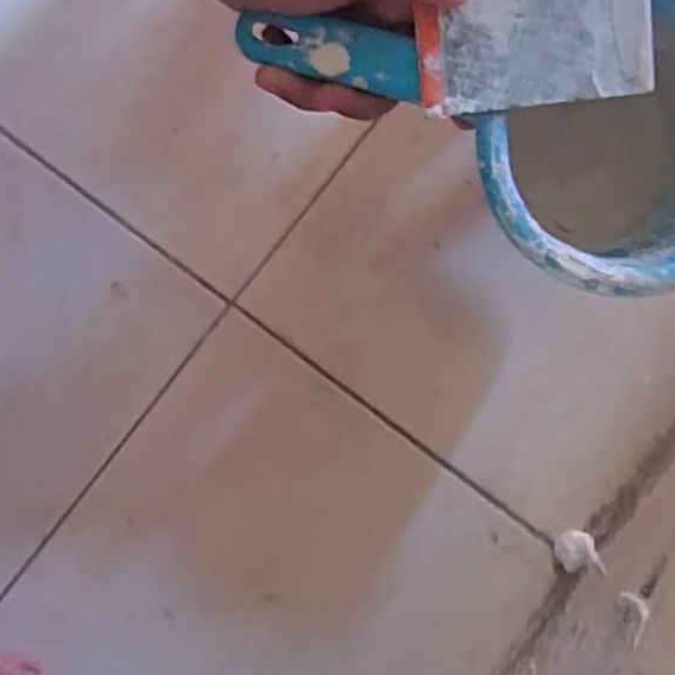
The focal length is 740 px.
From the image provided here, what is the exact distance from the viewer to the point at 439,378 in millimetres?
518

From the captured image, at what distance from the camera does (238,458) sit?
1.682 feet

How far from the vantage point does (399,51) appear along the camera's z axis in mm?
315

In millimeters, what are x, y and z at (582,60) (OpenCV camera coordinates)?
(108, -122, 313)

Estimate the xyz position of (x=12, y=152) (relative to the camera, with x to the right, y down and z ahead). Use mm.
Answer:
(-237, -135, 543)

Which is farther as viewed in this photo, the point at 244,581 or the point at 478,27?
the point at 244,581

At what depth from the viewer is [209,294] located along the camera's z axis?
0.529 metres

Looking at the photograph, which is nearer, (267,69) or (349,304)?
(267,69)

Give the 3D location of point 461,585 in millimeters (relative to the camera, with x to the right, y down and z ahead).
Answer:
(82, 162, 498)

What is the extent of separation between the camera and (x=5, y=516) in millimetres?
514

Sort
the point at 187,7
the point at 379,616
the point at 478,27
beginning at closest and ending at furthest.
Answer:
the point at 478,27
the point at 379,616
the point at 187,7

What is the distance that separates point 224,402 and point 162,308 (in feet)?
0.263

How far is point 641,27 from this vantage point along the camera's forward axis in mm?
312

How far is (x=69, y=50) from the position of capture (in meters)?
0.555

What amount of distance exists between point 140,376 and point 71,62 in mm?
244

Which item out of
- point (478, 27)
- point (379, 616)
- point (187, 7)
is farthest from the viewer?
point (187, 7)

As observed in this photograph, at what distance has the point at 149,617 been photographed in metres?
0.509

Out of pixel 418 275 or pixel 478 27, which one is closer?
pixel 478 27

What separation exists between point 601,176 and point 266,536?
12.38 inches

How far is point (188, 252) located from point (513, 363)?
0.243m

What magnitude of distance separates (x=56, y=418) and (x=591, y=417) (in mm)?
369

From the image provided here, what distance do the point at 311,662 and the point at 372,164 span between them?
0.337 metres

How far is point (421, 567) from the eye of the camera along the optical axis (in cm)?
49.9
